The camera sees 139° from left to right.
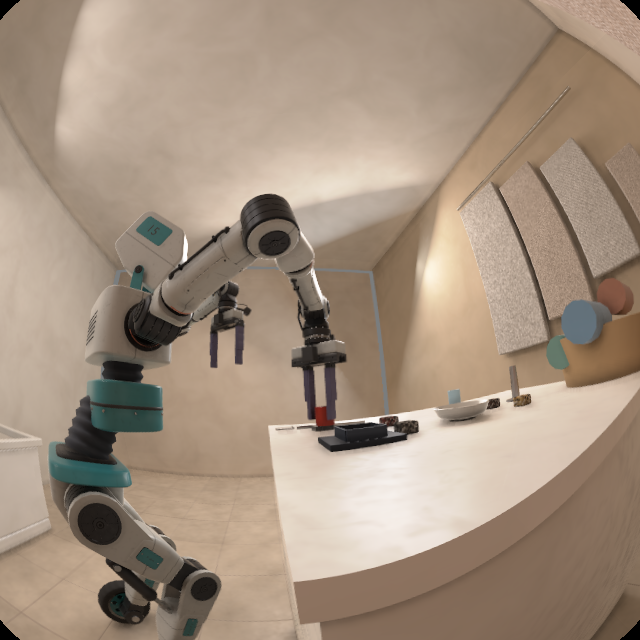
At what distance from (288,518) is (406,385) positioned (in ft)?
9.09

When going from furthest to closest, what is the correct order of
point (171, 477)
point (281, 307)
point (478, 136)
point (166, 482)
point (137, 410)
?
1. point (281, 307)
2. point (171, 477)
3. point (166, 482)
4. point (478, 136)
5. point (137, 410)

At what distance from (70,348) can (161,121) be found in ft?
7.63

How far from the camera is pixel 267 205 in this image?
0.36 m

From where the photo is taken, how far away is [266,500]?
1.91 meters

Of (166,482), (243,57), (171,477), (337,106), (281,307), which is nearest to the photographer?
(243,57)

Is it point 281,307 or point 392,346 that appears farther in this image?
point 281,307

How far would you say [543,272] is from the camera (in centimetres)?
105.7

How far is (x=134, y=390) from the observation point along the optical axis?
484mm

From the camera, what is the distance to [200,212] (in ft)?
7.16

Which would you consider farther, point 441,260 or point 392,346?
point 392,346

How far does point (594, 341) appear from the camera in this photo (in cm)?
36.8

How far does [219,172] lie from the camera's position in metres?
1.76

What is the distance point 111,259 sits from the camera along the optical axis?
2618 millimetres

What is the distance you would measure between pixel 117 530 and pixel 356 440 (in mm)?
529

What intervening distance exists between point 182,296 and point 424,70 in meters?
1.78

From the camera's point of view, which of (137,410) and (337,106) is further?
(337,106)

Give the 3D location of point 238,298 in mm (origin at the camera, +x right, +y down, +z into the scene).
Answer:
(-1025, -270, 3212)

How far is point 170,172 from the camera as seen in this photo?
164.5 centimetres

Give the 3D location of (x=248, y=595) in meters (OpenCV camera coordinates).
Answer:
(-0.310, 1.193, 0.665)

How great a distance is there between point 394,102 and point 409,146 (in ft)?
1.38

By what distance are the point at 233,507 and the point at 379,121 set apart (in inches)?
122.19

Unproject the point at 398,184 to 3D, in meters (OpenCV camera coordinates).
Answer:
(0.683, -1.179, 2.026)
